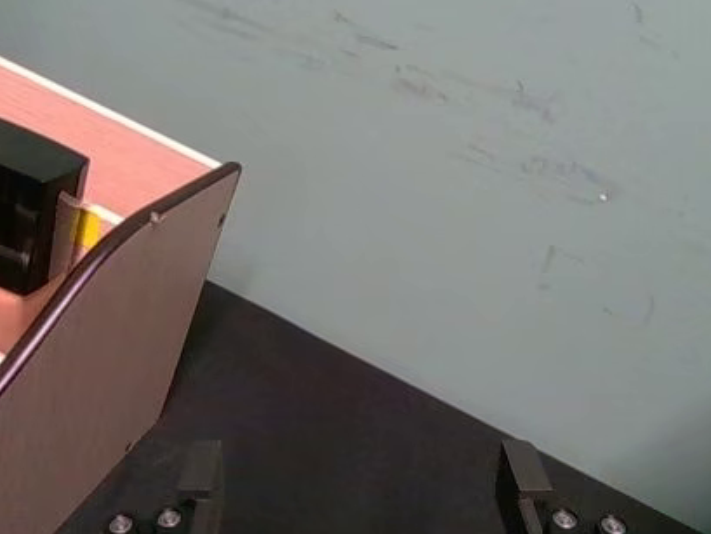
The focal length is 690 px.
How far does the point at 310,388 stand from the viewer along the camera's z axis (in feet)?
1.283

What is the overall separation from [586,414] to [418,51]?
0.788 ft

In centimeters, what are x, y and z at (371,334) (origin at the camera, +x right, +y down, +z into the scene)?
(1.0, 4.4, 44.6)

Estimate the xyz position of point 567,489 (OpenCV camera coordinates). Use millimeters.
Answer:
(124, 130, 409)

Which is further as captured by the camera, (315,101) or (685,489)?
(685,489)

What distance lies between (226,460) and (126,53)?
0.853 ft

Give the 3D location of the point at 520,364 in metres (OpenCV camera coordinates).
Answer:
(0.101, 0.059, 0.425)

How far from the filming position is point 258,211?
436 mm

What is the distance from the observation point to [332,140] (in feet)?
1.330

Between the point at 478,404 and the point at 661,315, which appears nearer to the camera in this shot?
the point at 661,315

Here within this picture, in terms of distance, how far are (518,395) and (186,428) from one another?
0.210 meters

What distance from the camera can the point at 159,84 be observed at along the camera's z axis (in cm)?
42.2

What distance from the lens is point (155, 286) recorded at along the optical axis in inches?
9.41

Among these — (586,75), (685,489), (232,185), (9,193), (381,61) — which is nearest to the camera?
(9,193)

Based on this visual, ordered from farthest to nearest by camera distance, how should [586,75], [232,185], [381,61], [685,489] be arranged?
[685,489]
[381,61]
[586,75]
[232,185]

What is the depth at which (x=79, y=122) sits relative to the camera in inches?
10.76

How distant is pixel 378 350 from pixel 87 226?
255 mm

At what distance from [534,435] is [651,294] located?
0.116 meters

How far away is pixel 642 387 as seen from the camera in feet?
1.343

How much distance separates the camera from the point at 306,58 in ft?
1.284

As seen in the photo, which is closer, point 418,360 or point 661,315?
point 661,315

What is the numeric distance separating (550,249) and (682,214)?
0.070m

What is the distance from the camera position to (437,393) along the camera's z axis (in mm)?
447
